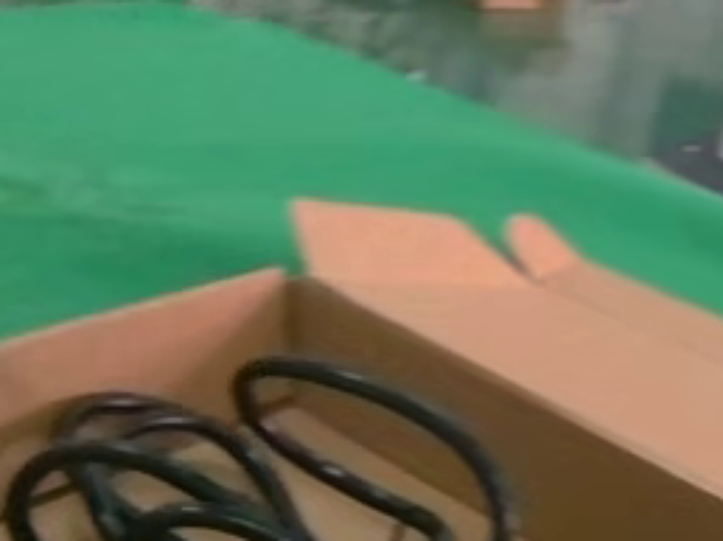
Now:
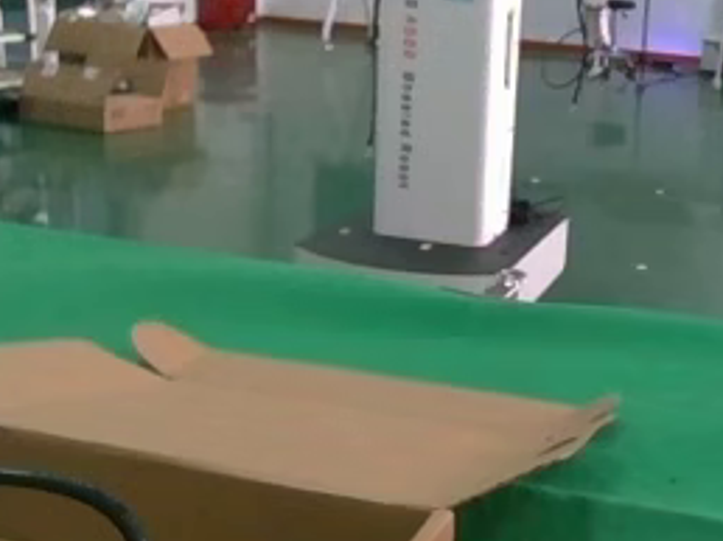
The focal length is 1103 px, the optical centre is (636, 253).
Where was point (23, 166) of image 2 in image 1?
[410, 26]
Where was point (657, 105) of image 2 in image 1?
out of view
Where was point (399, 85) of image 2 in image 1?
out of view
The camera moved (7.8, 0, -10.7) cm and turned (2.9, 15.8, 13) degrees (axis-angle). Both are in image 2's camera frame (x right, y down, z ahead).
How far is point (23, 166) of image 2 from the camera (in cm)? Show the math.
Match in image 1: (410, 26)
Lens distortion: small
Without the rotation = (410, 26) rotated by (-2.9, -15.8, -13) degrees = (25, 161)
Parallax in y = 161 - 166 = -5 px, too small to triangulate
Estimated depth ≈ 397.3 cm
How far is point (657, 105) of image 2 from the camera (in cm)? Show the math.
Match in image 1: out of view, so can't triangulate
Estimated depth ≈ 573.7 cm
